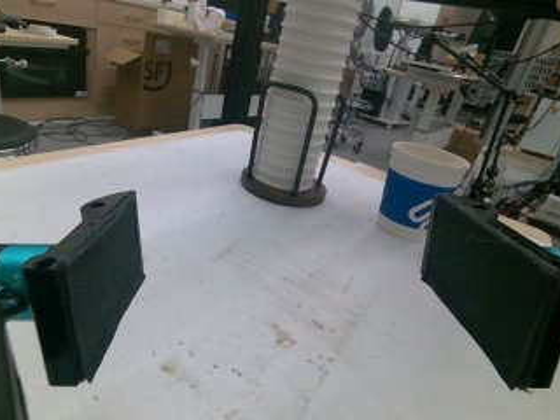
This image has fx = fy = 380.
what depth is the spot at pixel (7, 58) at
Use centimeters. Maybe 190.9 cm.
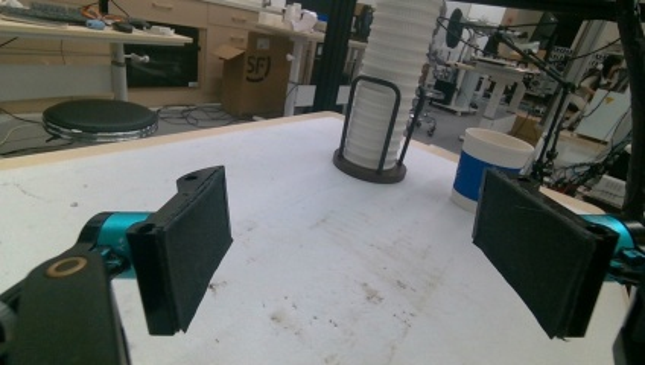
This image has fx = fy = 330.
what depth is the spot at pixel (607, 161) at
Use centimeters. Maybe 230.0 cm.
